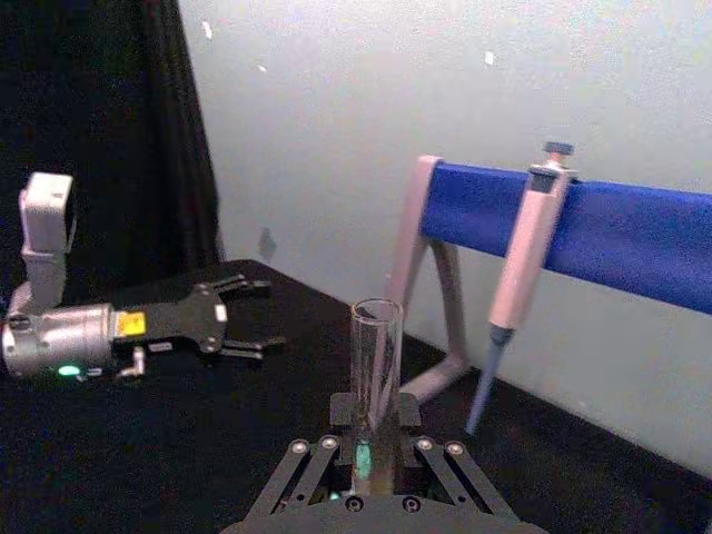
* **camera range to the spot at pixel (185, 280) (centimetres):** 84.0
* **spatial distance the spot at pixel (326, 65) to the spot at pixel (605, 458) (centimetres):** 58.5
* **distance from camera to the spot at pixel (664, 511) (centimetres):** 36.2
